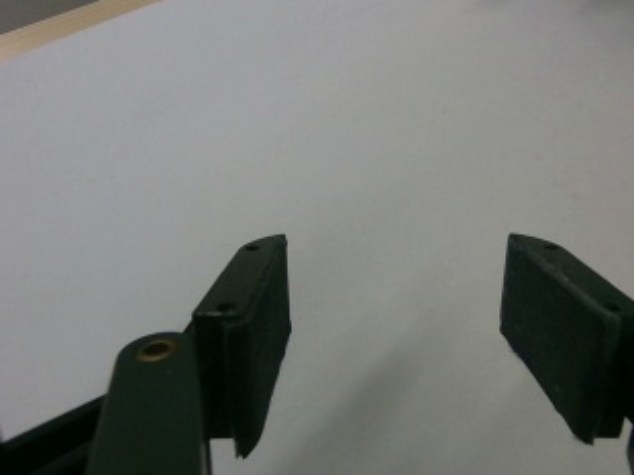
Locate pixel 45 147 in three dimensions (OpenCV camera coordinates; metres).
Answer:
(-0.137, -0.046, 0.239)

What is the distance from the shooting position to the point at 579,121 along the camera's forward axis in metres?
0.21

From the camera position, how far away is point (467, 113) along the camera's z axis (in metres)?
0.22

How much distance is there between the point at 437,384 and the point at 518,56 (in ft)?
0.68

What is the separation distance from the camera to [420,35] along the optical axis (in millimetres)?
273

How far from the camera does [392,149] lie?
0.21m

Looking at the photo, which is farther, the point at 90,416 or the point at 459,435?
the point at 459,435

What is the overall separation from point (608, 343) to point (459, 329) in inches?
3.30

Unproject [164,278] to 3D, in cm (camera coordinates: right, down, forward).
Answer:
(-5.8, 1.6, 17.8)

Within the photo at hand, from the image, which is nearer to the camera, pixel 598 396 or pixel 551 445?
pixel 598 396

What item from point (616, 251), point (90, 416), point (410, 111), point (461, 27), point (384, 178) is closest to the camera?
point (90, 416)

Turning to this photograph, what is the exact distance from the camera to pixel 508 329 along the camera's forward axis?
0.10m

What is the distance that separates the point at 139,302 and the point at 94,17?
30.3 cm

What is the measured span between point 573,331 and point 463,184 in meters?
0.12

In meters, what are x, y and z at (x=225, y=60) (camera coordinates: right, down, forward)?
(-0.055, -0.109, 0.277)

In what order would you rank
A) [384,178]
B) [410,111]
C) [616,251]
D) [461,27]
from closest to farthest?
[616,251] < [384,178] < [410,111] < [461,27]

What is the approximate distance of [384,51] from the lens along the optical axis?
0.27m

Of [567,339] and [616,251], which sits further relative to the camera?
[616,251]

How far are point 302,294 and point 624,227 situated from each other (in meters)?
0.13

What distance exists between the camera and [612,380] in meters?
0.07

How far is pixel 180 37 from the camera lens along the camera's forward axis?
301 millimetres

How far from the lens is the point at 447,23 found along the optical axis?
0.28 m

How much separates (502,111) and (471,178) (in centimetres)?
5.4
